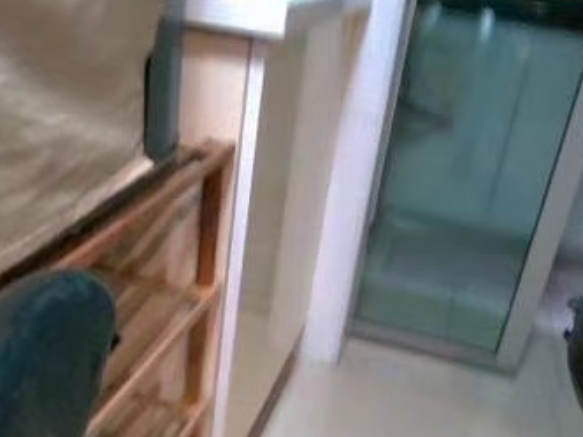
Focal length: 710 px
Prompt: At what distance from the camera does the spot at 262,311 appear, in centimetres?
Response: It's roughly 101.0 centimetres from the lens.

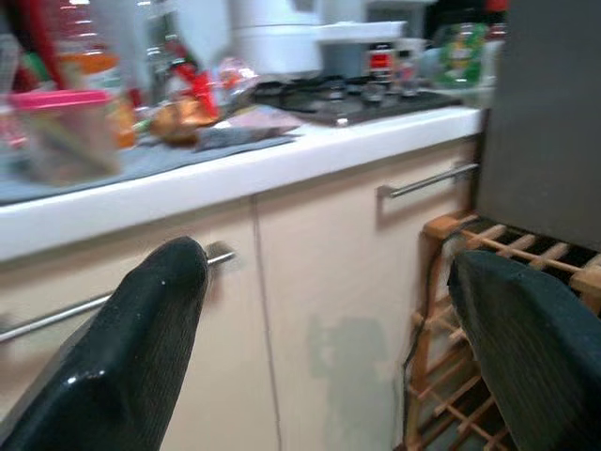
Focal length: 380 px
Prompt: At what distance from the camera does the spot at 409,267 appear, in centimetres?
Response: It's roughly 58.0 centimetres from the lens.

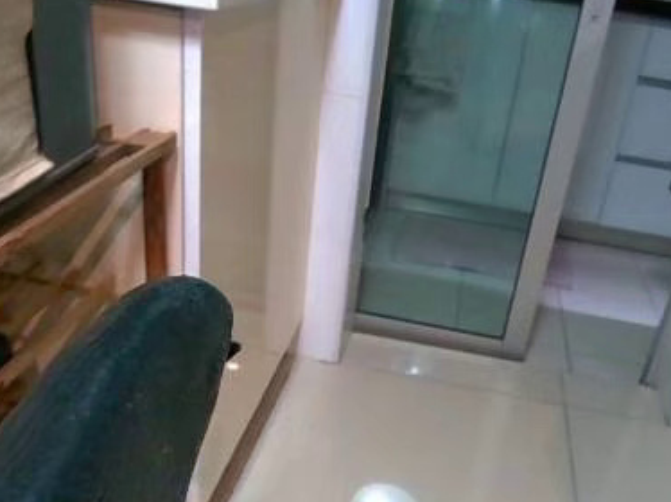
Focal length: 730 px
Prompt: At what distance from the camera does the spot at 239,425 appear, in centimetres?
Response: It's roughly 107.0 centimetres from the lens.

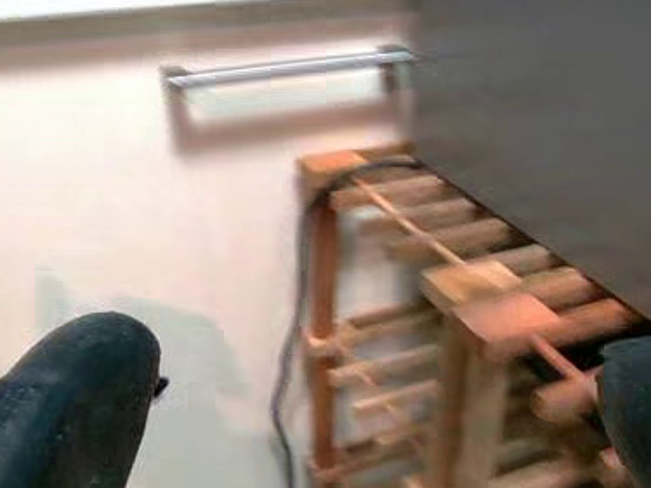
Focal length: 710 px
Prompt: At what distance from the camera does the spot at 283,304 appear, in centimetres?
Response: It's roughly 64.5 centimetres from the lens.

